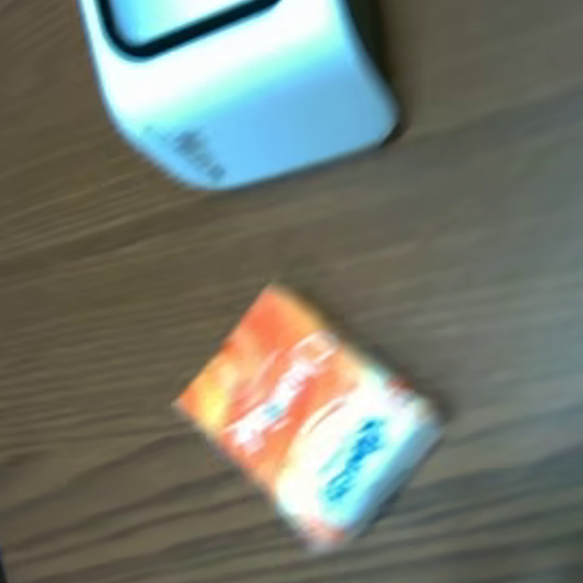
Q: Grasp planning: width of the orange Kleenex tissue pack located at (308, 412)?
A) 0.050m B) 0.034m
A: A
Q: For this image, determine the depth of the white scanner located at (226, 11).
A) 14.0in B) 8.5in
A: B
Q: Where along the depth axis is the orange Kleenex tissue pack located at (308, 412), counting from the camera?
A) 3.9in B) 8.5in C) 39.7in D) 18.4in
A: B
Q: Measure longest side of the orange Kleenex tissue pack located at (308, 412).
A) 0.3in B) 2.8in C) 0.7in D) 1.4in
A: B
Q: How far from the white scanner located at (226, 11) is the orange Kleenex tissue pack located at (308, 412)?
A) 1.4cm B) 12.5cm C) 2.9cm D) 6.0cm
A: B
